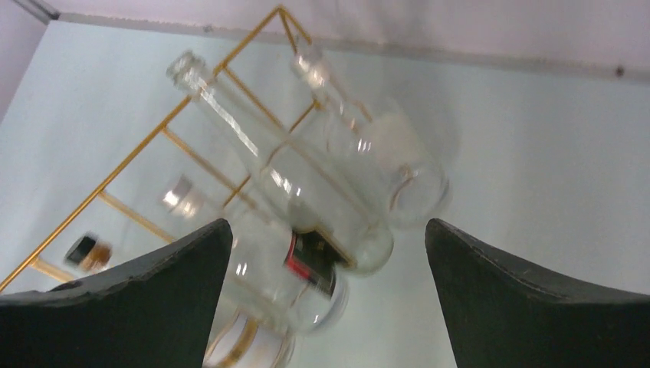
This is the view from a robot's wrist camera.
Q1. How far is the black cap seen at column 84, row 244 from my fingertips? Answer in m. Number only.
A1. 0.257

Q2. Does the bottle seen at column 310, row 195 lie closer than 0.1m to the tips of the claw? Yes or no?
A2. no

